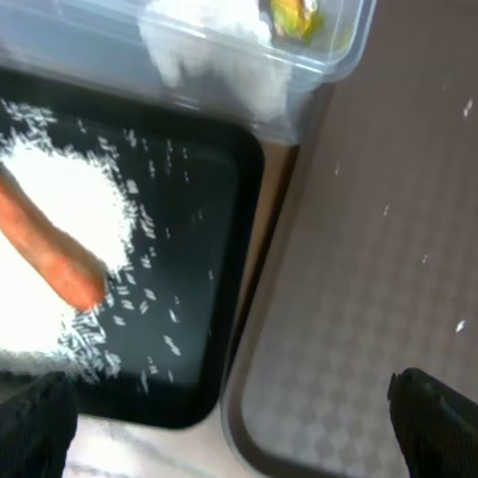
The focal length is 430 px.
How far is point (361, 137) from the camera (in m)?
0.321
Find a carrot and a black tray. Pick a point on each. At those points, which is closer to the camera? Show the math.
Carrot: at (60, 259), depth ~ 25.5 cm
Black tray: at (205, 250), depth ~ 29.6 cm
Depths: 25.5 < 29.6
Answer: carrot
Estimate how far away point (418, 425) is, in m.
0.085
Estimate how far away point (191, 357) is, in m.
0.286
